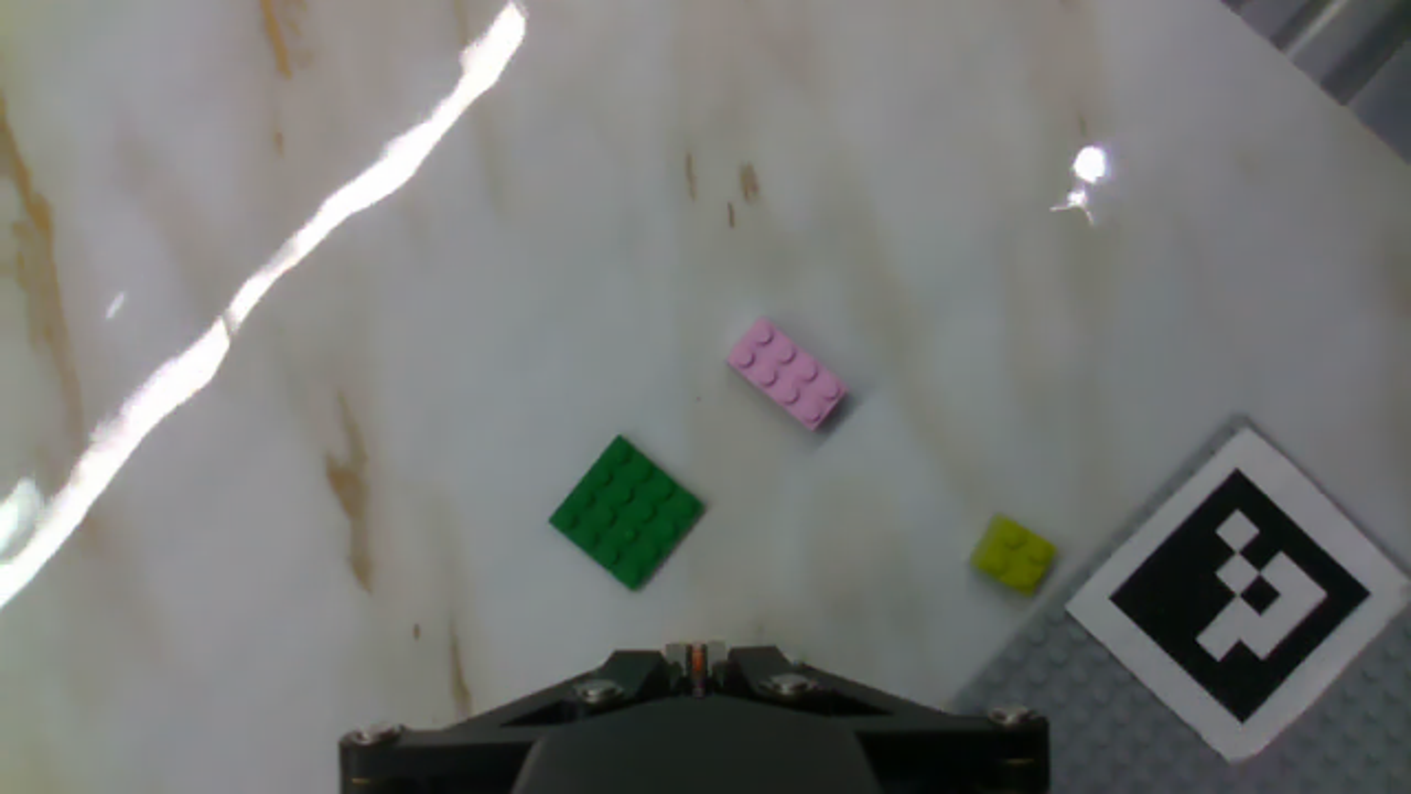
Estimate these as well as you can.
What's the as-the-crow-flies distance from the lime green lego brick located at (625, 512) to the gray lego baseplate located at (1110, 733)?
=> about 0.147m
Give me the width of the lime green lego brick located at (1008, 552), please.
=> about 0.019m
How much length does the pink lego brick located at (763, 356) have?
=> about 0.031m
